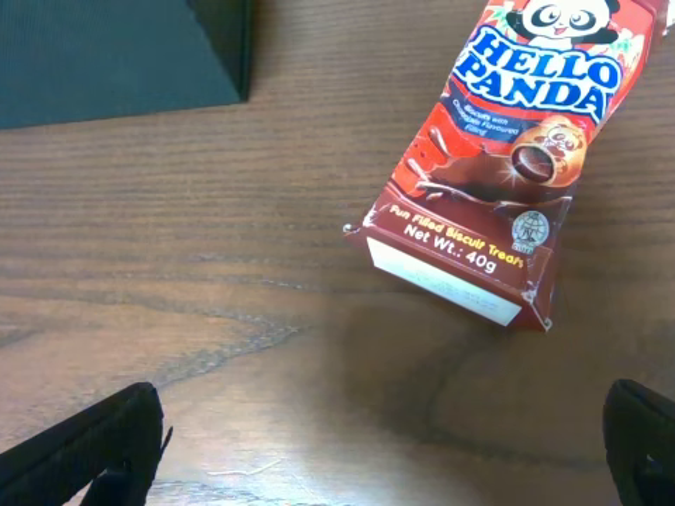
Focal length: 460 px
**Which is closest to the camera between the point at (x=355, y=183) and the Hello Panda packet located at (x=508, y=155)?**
The Hello Panda packet located at (x=508, y=155)

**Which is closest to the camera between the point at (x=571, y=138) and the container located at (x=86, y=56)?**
The point at (x=571, y=138)

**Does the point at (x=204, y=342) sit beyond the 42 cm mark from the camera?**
No

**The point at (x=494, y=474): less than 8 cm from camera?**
No

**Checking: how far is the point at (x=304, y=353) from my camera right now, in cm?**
18.0 cm

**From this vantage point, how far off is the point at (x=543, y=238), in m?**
0.131 m

